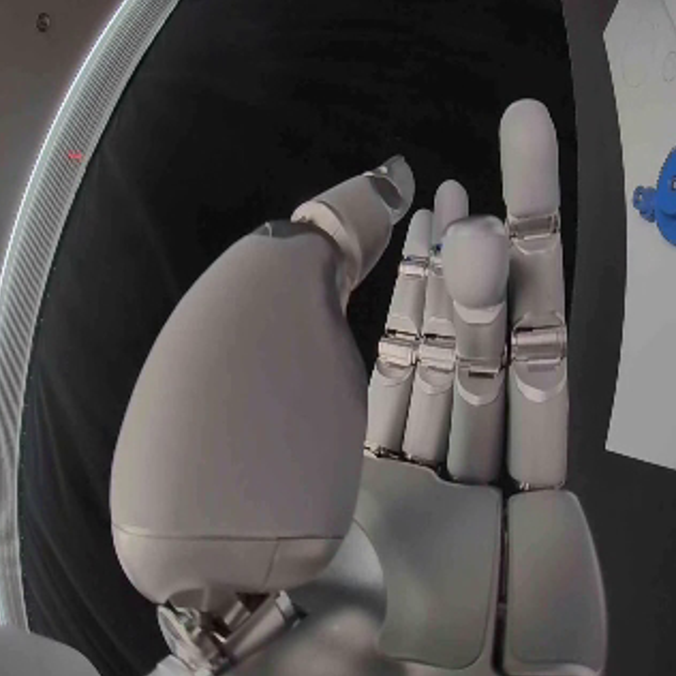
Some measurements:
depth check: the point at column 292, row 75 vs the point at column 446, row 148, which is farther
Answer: the point at column 292, row 75
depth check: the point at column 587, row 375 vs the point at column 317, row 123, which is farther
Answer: the point at column 317, row 123
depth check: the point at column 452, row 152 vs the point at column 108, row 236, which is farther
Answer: the point at column 108, row 236
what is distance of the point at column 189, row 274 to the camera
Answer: 55.3 centimetres
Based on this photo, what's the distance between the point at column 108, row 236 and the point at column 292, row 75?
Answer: 62.0 centimetres
